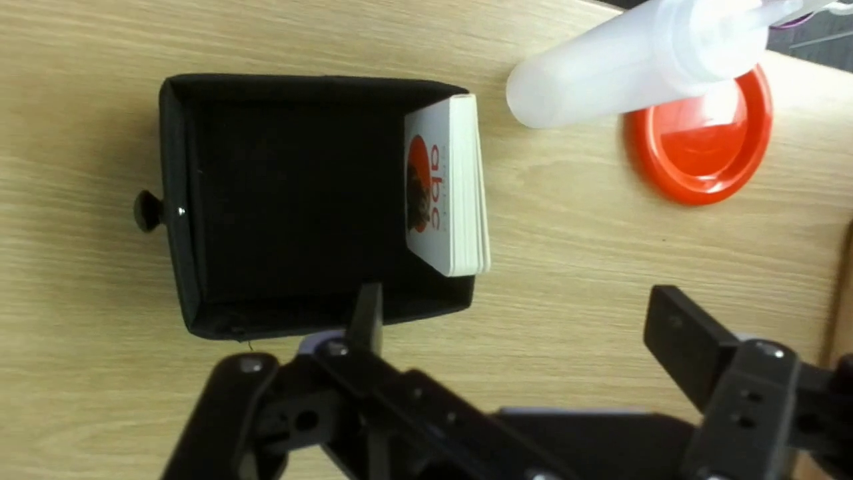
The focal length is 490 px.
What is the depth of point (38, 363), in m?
0.307
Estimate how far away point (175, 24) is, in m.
0.298
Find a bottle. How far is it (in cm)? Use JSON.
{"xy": [680, 45], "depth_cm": 21.9}
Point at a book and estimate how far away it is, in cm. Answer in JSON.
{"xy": [445, 192], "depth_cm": 25.4}
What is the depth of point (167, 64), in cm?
30.0
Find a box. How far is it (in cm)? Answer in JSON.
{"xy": [280, 211], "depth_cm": 32.6}
